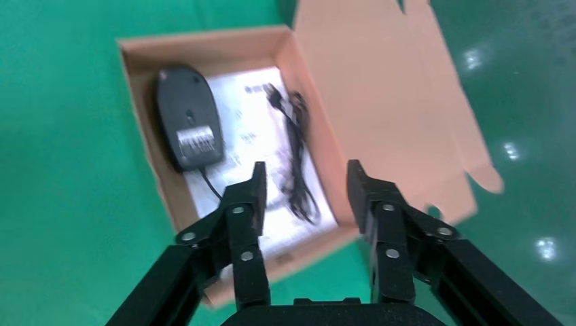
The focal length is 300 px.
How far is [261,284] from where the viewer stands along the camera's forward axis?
84mm

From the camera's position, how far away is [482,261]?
0.090m

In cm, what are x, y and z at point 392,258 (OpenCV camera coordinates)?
(3.2, 2.9, 9.2)

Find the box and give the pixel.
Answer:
(204, 41)

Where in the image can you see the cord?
(295, 163)

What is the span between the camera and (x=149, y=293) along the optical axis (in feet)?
0.264

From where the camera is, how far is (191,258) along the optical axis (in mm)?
96

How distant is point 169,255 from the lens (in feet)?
0.310

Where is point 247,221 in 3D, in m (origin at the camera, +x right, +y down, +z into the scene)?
(-0.016, 0.021, 0.111)

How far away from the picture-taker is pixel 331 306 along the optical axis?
0.235ft

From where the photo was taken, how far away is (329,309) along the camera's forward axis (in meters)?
0.071

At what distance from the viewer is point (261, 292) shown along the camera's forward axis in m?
0.082

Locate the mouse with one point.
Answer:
(188, 117)
